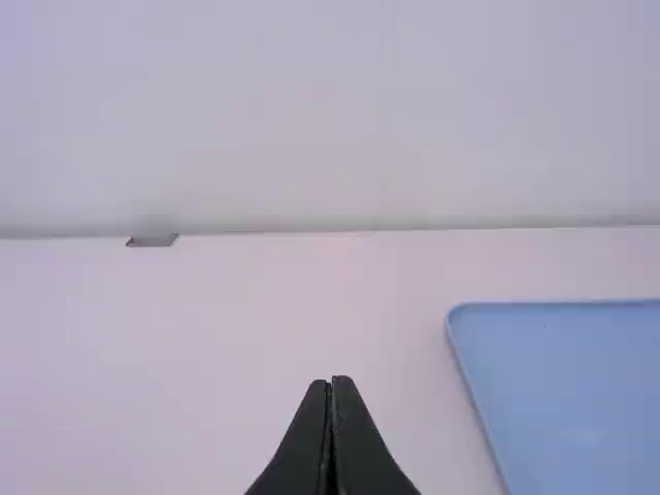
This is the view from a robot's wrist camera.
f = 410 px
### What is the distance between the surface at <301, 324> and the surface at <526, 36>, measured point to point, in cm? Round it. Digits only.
43

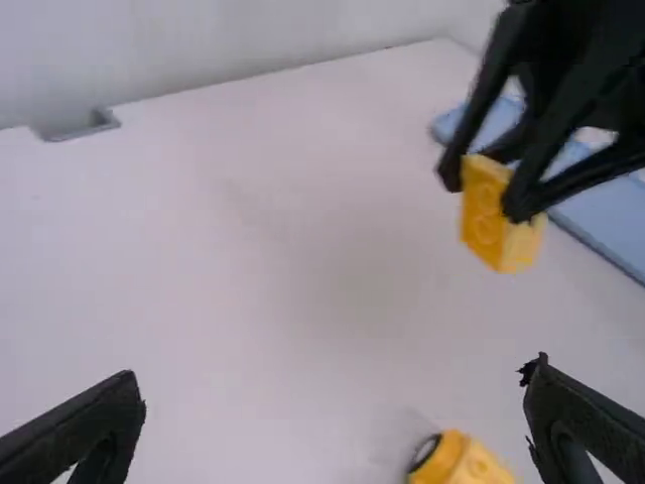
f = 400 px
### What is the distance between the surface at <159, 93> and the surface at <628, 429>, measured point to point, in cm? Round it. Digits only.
49

